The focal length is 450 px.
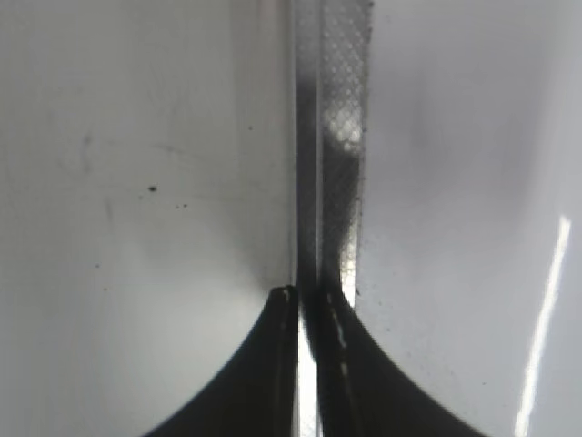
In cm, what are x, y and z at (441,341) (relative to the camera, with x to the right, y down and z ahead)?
(4.7, 4.3, 14.1)

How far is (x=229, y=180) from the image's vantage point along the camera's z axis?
4.74 inches

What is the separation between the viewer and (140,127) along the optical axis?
113mm

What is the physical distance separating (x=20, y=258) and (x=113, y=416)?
6.1 centimetres

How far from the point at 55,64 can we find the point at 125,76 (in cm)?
1.6

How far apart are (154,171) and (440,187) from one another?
77mm

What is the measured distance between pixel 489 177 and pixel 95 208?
106mm

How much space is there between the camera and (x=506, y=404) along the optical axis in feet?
0.501

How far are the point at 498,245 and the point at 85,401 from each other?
0.446ft

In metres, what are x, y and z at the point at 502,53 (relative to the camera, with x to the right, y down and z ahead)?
(0.052, -0.037, 0.110)

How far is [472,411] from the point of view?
0.153 metres

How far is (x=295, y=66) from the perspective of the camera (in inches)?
4.35

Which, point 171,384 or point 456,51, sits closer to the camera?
point 456,51

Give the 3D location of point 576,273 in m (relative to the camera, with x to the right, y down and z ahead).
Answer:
(0.085, 0.021, 0.134)

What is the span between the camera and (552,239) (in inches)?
5.10

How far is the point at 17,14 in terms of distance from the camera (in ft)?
0.336

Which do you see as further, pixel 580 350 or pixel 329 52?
pixel 580 350

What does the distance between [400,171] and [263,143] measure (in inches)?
1.48

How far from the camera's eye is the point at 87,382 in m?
0.141

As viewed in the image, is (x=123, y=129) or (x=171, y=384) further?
(x=171, y=384)

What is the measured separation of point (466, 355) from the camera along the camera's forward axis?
0.144 meters
